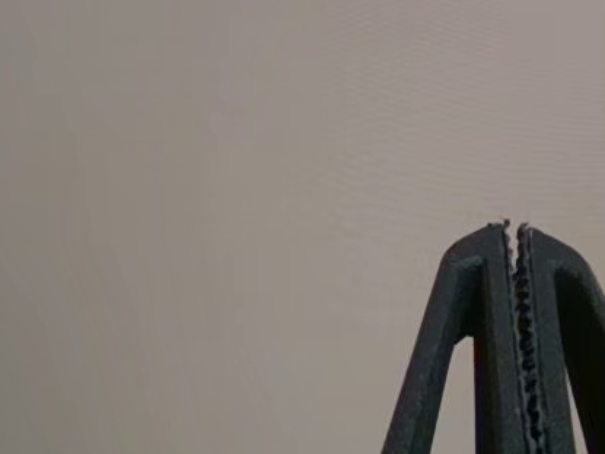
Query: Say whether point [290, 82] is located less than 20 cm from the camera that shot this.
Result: no
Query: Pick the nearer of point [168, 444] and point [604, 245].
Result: point [604, 245]
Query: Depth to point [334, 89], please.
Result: approximately 48.2 cm
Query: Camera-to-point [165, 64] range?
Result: approximately 47.4 cm
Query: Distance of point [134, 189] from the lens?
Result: approximately 51.5 cm
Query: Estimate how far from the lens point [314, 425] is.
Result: approximately 62.7 cm
